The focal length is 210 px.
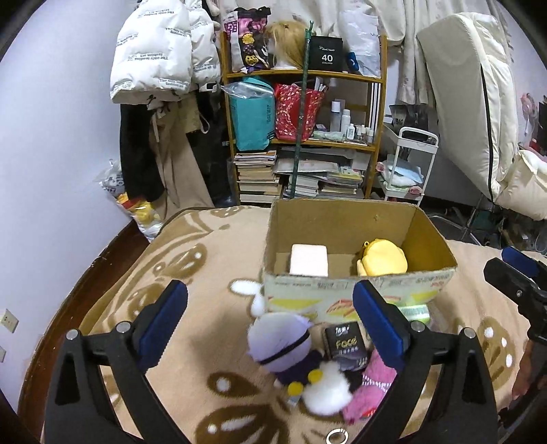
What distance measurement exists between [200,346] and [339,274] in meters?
0.237

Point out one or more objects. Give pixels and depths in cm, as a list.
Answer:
- white-and-black fluffy ball (327, 386): 15.4 cm
- yellow plush (383, 262): 27.9 cm
- cardboard box (319, 298): 21.1 cm
- purple-headed doll (280, 342): 19.5 cm
- cluttered bookshelf (304, 136): 86.6 cm
- pink roll-shaped plush (308, 260): 27.8 cm

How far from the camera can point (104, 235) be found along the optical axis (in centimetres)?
86.8

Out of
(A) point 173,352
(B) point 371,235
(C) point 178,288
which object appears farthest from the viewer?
(B) point 371,235

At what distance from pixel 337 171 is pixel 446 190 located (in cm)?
90.6

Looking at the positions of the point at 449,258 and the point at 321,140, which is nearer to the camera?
the point at 449,258

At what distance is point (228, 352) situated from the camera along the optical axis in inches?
8.92

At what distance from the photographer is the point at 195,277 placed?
33.1 cm

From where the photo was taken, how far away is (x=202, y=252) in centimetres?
37.3

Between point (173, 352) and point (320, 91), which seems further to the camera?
point (320, 91)

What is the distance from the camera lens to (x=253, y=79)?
2.424ft

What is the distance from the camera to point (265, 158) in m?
0.934

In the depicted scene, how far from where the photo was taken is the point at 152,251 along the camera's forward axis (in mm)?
410

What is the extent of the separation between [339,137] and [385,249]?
2.322 ft

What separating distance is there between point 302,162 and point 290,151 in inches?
3.14

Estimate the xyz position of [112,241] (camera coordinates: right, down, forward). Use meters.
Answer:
(-0.867, 0.103, 0.921)

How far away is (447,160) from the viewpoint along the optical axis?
3.113 feet

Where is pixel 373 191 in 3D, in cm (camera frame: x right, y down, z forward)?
(58.2, -18.0, 108.5)
